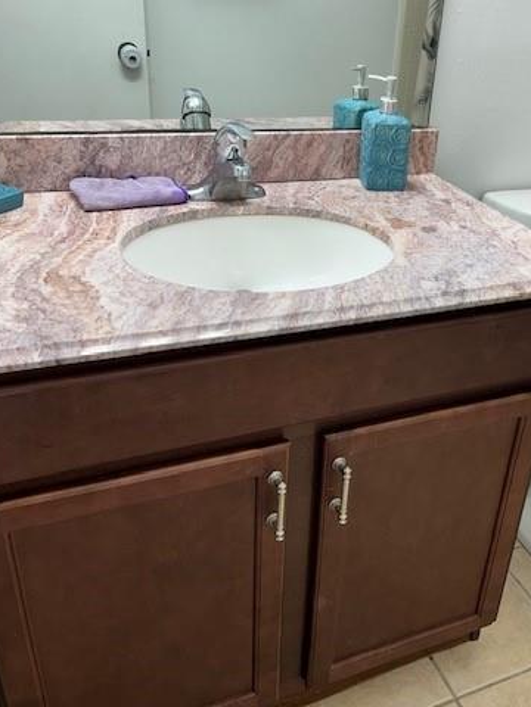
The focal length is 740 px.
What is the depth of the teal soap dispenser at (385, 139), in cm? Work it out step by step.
Edges: (390, 75), (381, 192)
Real size ~ 20.6 cm
Size in pixels = sqrt((390 - 381)**2 + (192 - 75)**2) = 117 px
Depth = focal length * real size / size in pixels = 740 * 20.6 / 117 = 130.3 cm
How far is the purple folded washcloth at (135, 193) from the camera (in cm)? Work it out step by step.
Edges: (72, 194), (187, 192)
Real size ~ 18.1 cm
Size in pixels = sqrt((187 - 72)**2 + (194 - 192)**2) = 115 px
Depth = focal length * real size / size in pixels = 740 * 18.1 / 115 = 116.5 cm
